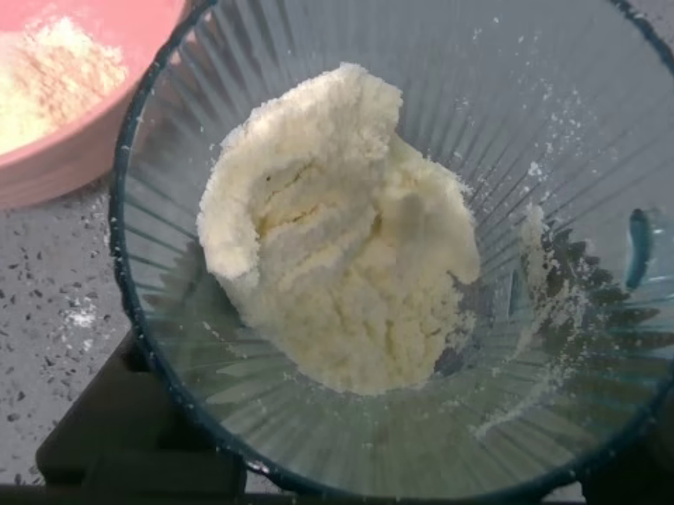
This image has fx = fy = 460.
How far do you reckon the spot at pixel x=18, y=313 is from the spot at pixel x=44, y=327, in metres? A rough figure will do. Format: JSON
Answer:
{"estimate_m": 0.01}
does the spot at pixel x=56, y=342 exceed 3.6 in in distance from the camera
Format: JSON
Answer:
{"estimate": true}
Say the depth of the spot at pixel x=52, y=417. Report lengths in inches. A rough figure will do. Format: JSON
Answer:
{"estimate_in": 6}
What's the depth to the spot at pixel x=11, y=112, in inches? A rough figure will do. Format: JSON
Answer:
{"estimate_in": 6}
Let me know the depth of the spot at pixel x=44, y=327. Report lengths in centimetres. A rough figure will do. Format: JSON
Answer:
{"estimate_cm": 17}
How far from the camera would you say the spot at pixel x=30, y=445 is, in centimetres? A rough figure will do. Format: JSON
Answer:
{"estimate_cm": 16}
